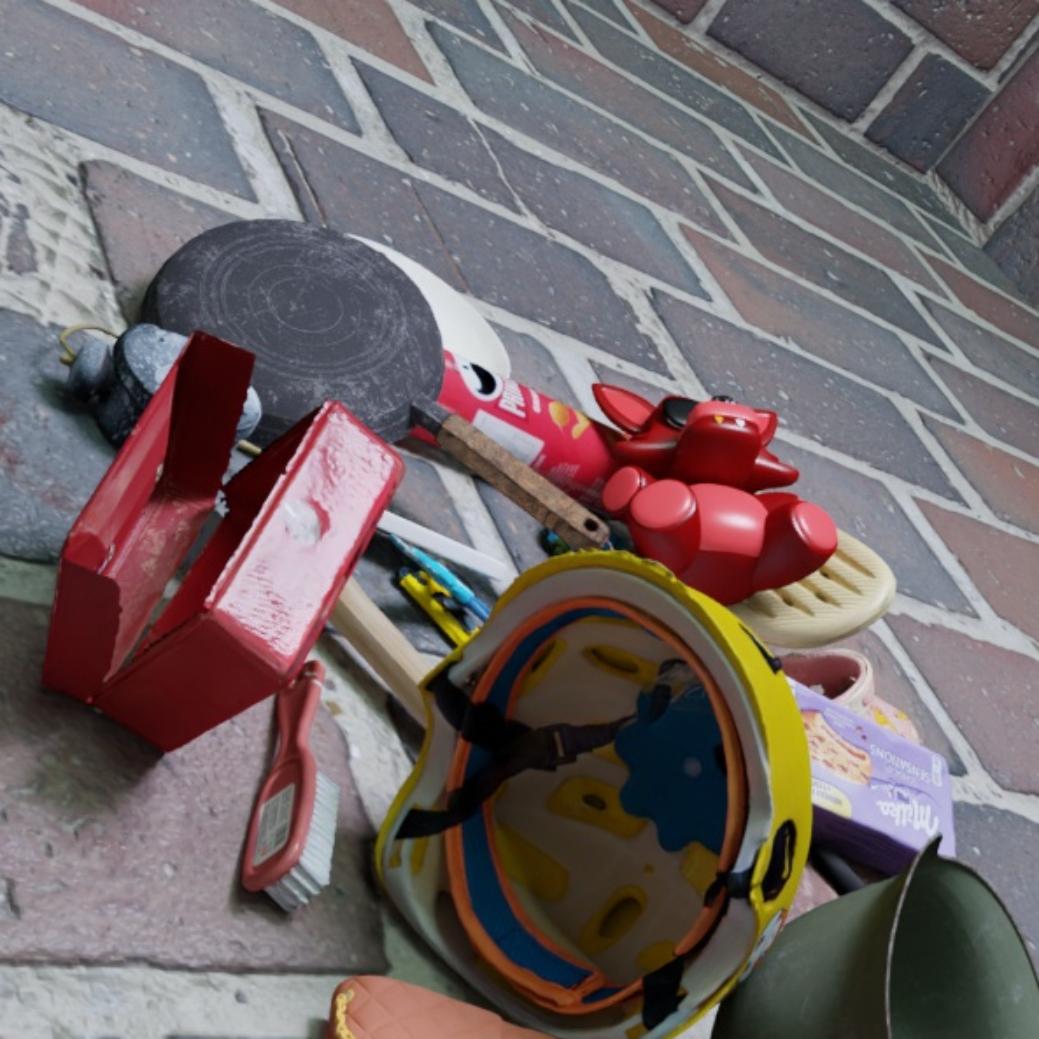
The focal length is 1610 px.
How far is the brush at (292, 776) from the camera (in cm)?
80.3
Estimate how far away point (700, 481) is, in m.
1.117
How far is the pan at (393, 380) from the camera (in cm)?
105.9
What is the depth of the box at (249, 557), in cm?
77.4
